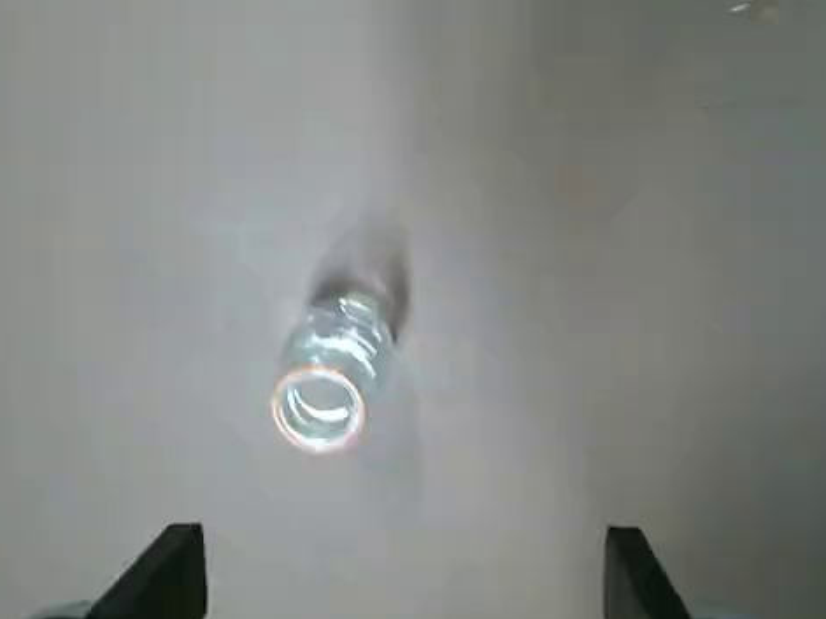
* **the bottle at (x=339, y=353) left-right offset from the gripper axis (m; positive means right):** -0.048
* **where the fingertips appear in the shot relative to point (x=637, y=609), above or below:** above
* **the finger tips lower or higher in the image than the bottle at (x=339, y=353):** lower
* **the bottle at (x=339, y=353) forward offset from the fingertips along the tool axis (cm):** 18.7
